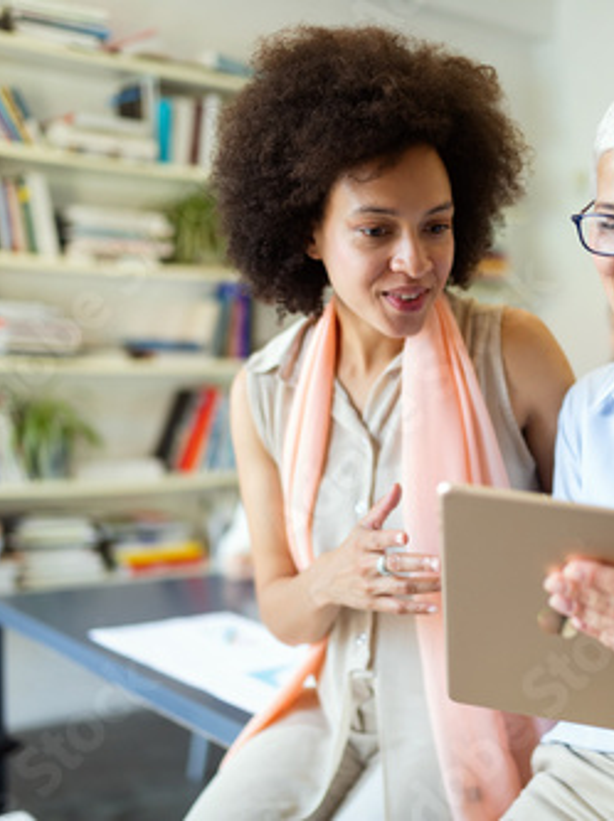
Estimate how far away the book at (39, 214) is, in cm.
348.2
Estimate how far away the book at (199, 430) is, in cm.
390.0
